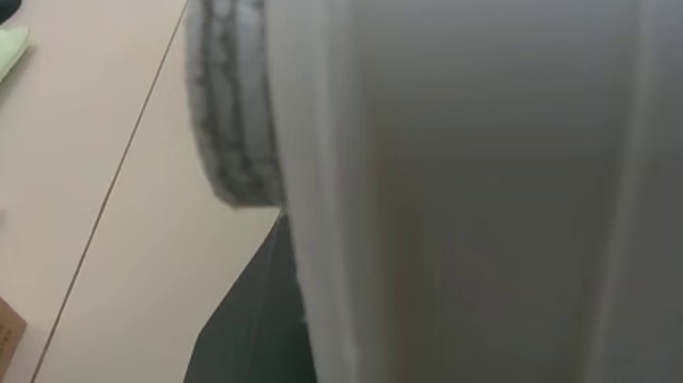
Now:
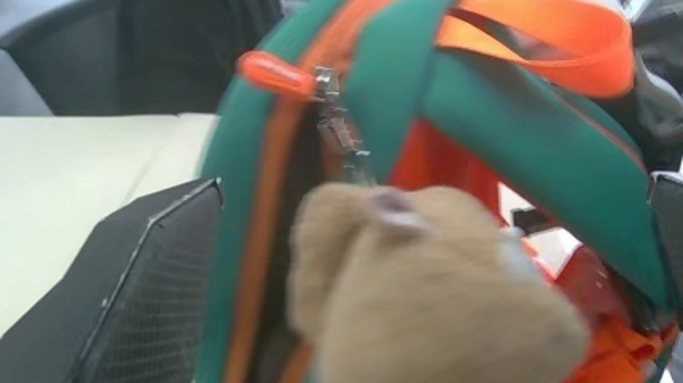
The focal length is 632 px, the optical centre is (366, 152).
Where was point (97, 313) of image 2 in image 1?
on the gripper
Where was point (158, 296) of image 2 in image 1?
on the gripper
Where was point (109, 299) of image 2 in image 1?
on the gripper
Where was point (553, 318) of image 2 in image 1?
moved
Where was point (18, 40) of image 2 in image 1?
out of view
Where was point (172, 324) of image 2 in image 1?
on the gripper
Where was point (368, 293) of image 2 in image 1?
moved
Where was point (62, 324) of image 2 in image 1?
on the gripper
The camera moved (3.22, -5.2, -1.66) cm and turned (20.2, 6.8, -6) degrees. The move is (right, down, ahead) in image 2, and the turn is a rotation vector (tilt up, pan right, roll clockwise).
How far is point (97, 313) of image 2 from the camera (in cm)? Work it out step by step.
Match in image 1: it moves with the camera, so can't triangulate
Depth ≈ 6.2 cm
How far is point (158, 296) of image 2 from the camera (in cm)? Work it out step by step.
Match in image 1: it moves with the camera, so can't triangulate
Depth ≈ 7.4 cm
